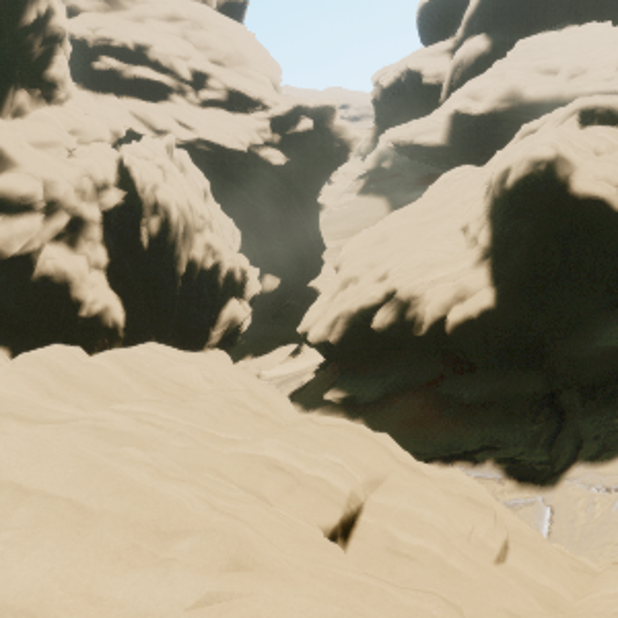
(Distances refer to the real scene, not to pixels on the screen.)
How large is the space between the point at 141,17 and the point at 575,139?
54451mm

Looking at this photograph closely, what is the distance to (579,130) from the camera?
32.4m

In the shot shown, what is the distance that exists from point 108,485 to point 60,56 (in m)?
42.5

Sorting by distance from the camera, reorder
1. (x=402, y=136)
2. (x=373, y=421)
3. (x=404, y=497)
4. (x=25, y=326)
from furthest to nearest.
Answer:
(x=402, y=136)
(x=25, y=326)
(x=373, y=421)
(x=404, y=497)

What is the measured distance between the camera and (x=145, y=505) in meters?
7.25

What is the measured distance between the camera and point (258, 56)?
72802mm

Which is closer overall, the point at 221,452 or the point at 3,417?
the point at 221,452

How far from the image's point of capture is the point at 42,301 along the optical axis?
1461 inches

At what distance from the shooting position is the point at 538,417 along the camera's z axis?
2882 cm

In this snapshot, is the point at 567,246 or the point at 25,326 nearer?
the point at 567,246

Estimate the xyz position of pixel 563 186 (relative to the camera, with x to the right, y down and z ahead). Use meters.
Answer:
(11.97, -5.74, 28.91)

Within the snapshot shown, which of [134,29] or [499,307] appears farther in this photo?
[134,29]

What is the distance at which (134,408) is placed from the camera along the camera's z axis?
45.3ft

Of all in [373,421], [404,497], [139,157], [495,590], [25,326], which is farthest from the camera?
[139,157]

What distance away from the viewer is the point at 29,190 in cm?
3771

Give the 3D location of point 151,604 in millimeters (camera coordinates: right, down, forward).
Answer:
(-1157, 2282, 6118)

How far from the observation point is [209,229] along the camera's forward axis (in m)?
46.6

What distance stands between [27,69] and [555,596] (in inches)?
1649

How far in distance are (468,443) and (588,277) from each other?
10398mm

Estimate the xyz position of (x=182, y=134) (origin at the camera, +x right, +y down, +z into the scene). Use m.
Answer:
(-10.66, -15.60, 59.25)

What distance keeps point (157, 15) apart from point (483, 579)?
70.5 meters

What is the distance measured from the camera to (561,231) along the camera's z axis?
30.4 meters

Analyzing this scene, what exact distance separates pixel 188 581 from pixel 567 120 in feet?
114
